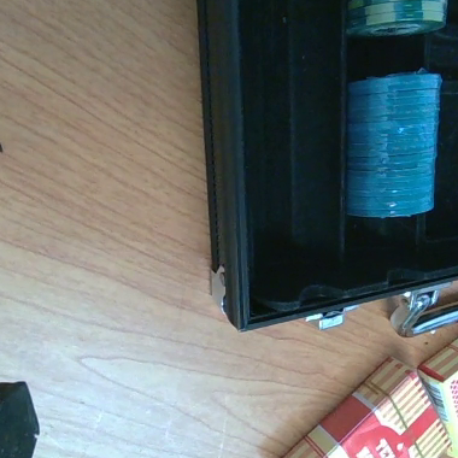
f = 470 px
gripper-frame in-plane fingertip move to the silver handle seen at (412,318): Right 8.1 centimeters; down 6.1 centimeters
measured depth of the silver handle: 23.3 centimeters
